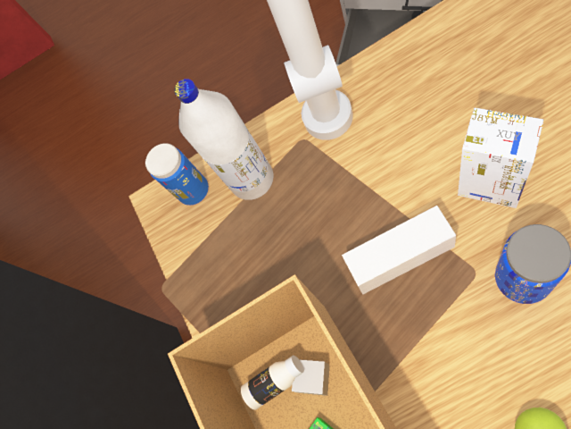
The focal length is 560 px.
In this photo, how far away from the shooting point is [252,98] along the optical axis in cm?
209.9

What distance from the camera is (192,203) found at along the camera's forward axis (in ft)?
3.463

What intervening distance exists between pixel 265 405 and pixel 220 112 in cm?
47.0

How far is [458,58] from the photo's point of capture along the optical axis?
1.039 meters

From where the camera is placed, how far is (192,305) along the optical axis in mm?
997

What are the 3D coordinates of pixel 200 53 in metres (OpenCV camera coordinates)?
(-0.342, -0.646, 2.237)

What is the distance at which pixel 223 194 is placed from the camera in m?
1.061

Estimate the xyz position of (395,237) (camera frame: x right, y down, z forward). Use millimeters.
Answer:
(174, 36, 881)

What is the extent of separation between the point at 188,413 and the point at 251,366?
2.312 ft

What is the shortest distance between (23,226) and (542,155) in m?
1.893

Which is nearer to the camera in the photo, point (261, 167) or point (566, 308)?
point (566, 308)

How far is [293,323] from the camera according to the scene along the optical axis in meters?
0.904

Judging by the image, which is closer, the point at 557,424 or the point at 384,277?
the point at 557,424

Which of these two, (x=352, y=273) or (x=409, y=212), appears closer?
(x=352, y=273)

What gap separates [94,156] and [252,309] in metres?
1.637

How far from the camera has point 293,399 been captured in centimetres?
89.5

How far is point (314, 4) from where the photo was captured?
2.180m
